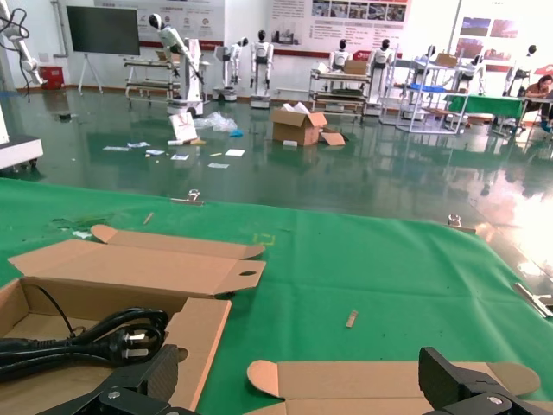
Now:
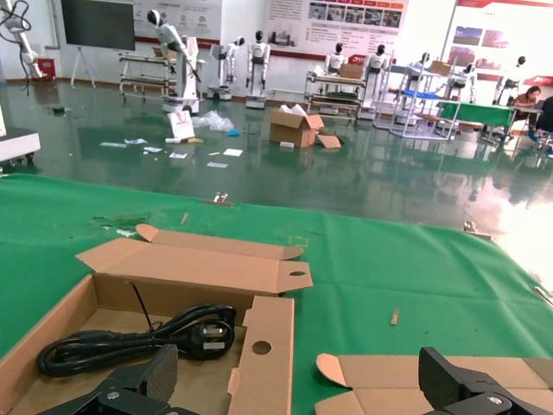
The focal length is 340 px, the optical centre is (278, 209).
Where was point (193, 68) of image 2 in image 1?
[196, 70]
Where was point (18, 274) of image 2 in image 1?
out of view
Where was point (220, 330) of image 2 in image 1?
[144, 336]
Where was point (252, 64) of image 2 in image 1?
[256, 64]
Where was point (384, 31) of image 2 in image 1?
[388, 25]
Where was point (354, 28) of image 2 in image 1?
[358, 23]
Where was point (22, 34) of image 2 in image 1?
[21, 41]
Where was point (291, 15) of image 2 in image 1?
[294, 14]
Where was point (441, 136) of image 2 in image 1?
[449, 130]
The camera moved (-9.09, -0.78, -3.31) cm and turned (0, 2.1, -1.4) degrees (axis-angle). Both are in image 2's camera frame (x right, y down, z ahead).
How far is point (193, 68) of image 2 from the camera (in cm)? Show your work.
Same point in image 1: (196, 70)
Lens distortion: small
Without the rotation = (196, 70) rotated by (0, -2.1, 1.4) degrees = (186, 67)
Disparity in x = 186 - 193 = -7 px, too small to triangulate
Estimated depth ≈ 487.0 cm
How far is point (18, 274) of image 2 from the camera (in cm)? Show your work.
Same point in image 1: out of view, so can't triangulate
Estimated depth ≈ 47.3 cm
